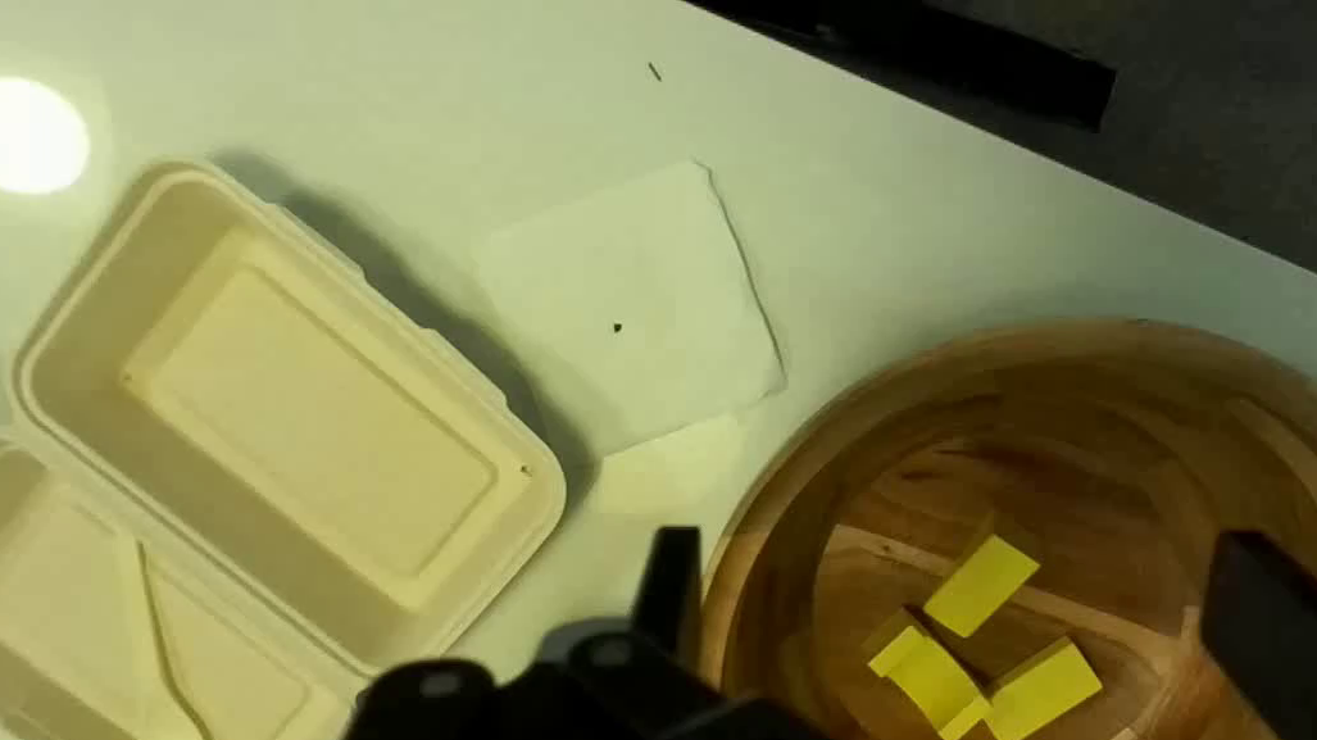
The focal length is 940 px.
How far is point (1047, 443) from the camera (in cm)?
46.1
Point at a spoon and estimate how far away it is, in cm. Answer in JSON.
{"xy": [168, 731], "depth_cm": 51.4}
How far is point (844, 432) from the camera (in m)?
0.361
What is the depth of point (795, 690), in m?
0.470
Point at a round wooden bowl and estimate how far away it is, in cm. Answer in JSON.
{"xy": [1108, 345], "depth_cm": 36.0}
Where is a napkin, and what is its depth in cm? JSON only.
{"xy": [640, 302], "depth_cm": 46.9}
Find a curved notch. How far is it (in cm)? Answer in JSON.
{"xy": [930, 681], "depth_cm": 47.0}
